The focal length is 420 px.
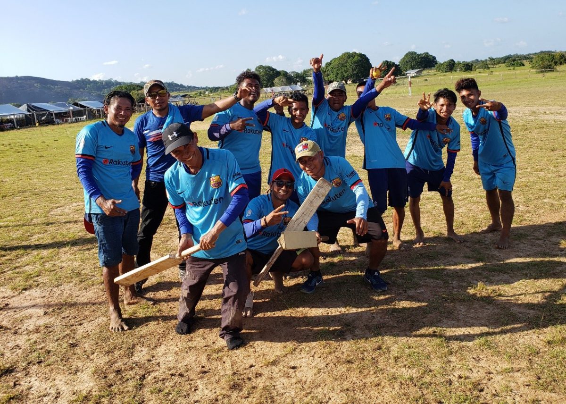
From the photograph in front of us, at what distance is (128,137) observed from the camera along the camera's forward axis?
4582mm

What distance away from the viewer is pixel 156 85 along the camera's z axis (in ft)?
16.1

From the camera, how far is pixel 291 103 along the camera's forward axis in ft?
17.5

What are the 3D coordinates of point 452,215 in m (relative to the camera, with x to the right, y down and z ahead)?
(2.56, 0.20, 6.43)

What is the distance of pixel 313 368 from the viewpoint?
3607 millimetres

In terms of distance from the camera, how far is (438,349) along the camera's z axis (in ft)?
12.2

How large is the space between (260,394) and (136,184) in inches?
122

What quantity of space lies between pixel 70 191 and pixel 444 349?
1063 centimetres

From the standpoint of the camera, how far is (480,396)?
124 inches

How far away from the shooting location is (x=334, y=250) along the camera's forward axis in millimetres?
6293

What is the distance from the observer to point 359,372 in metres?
3.50

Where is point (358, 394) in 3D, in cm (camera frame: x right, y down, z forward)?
(58, 147, 325)

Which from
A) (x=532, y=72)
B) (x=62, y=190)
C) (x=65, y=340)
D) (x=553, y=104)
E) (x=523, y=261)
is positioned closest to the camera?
(x=65, y=340)

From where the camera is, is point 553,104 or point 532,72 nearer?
point 553,104

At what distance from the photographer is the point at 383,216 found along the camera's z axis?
7.66 meters

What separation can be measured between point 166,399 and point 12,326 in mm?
2361

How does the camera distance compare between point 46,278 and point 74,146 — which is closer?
point 46,278

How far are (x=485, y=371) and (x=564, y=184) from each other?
22.2 ft

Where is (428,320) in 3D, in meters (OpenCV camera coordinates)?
(1.45, 1.18, 4.24)

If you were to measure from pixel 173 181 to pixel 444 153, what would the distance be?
10.9 m

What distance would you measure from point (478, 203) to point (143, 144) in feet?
20.2

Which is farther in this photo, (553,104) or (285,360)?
(553,104)

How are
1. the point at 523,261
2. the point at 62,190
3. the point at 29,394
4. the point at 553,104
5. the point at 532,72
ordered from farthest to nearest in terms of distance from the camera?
the point at 532,72 > the point at 553,104 > the point at 62,190 > the point at 523,261 > the point at 29,394
